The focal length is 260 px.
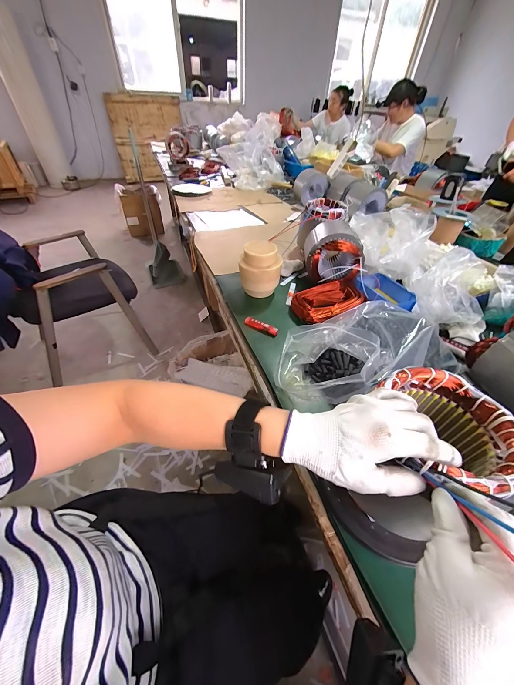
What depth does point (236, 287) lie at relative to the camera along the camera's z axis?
78.9cm

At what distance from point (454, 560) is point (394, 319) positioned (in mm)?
430

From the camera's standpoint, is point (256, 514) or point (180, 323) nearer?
point (256, 514)

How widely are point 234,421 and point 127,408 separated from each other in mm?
109

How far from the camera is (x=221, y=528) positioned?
96.6cm

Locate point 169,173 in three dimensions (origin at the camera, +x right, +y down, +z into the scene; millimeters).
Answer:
(-683, -1319, 1997)

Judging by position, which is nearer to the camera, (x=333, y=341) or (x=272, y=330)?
(x=333, y=341)

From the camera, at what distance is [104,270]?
119.1cm

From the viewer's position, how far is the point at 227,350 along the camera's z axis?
139.0 cm

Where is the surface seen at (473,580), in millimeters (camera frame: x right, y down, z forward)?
(136, 150, 161)

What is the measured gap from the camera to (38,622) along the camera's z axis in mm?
169

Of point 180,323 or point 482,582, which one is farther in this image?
point 180,323

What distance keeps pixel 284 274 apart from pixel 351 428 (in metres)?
0.66

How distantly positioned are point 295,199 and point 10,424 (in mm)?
1688

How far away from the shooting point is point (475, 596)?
155 mm

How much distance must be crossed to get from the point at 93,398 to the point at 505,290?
3.050ft

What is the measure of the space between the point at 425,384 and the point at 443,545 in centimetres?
18.0

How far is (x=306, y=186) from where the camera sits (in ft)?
4.54

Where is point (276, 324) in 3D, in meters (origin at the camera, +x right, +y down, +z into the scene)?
(0.050, -0.045, 0.639)

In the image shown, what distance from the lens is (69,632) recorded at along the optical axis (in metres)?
0.18

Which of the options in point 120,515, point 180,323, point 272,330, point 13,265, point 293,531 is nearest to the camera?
point 120,515

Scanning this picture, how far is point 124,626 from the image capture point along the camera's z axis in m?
0.23

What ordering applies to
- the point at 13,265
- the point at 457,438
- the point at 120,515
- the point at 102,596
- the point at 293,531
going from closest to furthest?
the point at 102,596 → the point at 457,438 → the point at 120,515 → the point at 293,531 → the point at 13,265
